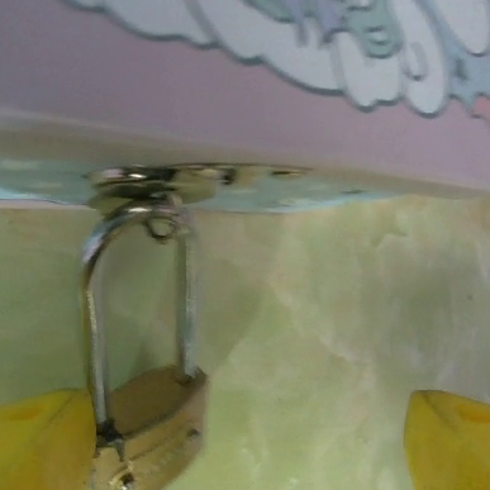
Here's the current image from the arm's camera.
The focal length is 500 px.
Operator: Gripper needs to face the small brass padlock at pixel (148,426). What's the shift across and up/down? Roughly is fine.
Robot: Shift 20 millimeters to the left and 12 millimeters down.
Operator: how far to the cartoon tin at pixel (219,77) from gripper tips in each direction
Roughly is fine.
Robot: 3 millimeters to the left, 60 millimeters up and 14 millimeters back, relative to the hand.
